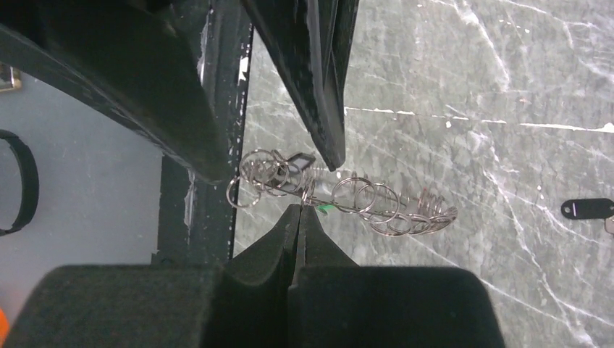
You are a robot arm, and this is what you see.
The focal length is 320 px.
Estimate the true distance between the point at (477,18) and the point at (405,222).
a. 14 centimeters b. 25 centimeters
b.
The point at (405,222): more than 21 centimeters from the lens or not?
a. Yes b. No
a.
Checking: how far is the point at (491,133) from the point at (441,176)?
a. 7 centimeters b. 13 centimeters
a.
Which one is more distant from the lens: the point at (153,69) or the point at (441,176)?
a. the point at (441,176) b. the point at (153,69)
a.
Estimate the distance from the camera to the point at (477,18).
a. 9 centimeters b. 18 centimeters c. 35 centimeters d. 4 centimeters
c.
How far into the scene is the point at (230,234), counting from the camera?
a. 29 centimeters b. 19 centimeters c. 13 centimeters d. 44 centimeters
d.
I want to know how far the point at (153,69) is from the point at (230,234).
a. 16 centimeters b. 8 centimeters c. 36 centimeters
c.
